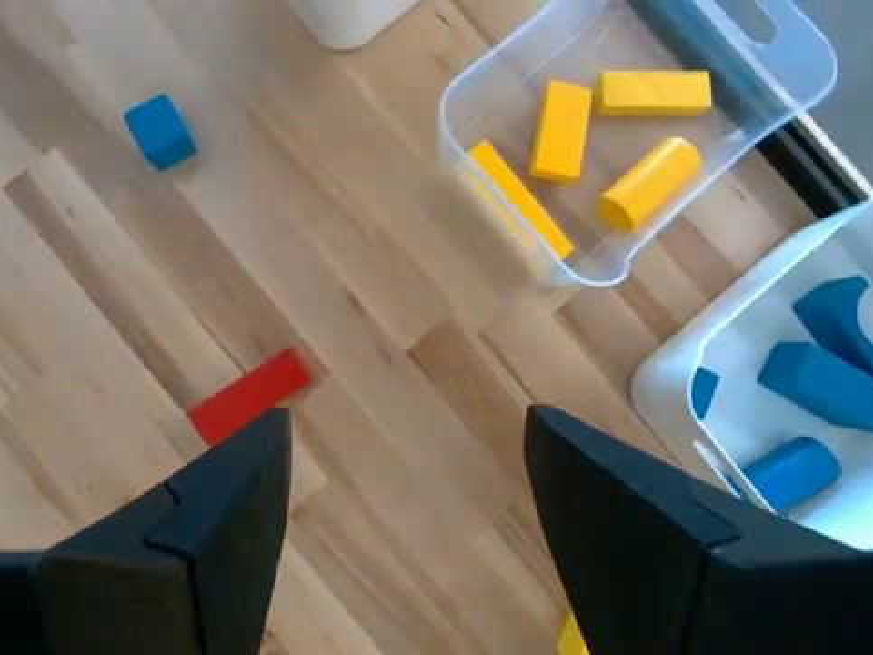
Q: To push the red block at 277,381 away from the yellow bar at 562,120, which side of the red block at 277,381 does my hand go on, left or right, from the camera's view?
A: right
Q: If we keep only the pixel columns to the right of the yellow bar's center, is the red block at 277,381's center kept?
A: no
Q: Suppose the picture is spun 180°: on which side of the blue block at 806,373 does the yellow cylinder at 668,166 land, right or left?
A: right
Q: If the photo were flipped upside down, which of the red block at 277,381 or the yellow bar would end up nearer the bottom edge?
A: the yellow bar
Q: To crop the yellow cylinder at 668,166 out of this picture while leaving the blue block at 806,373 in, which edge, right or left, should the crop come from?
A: left
